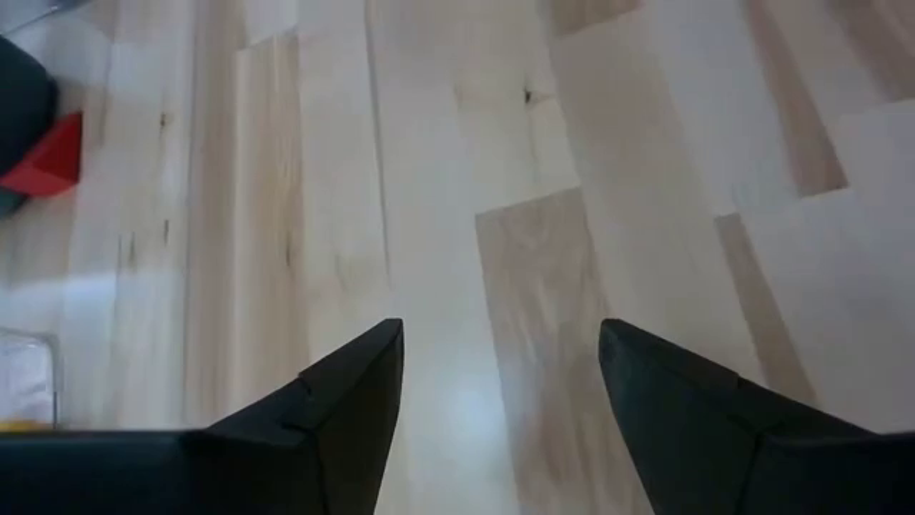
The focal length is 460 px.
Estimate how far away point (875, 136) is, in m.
0.159
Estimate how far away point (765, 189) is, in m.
0.166
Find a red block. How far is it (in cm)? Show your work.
Position in the image: (43, 155)
Edge pixels: (36, 145), (75, 184)
Span in pixels = √((75 − 36)² + (184 − 145)²) = 55 px
Actual span ≈ 3.4 cm
Distance from the camera = focal length × actual span ÷ span in pixels = 460 × 3.4 ÷ 55 = 28.4 cm
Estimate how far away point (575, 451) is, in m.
0.165
